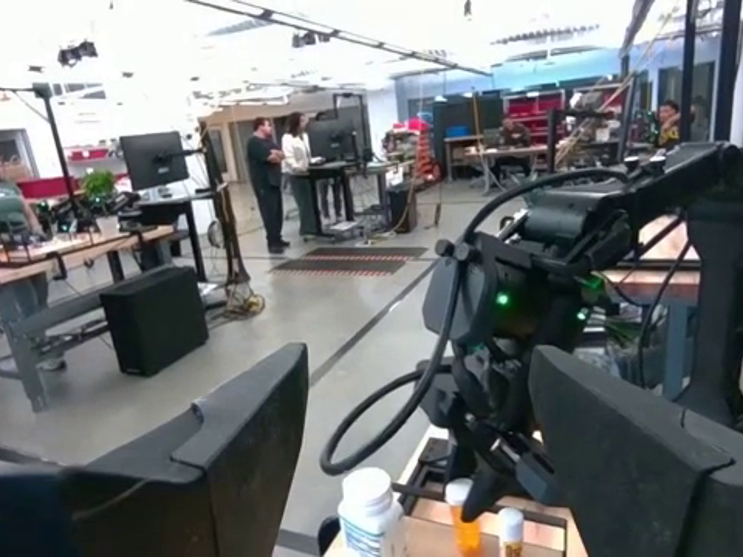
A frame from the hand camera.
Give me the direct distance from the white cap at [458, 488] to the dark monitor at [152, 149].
~390.7 cm
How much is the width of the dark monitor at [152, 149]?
~44.0 cm
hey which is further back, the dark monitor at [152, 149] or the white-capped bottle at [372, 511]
the dark monitor
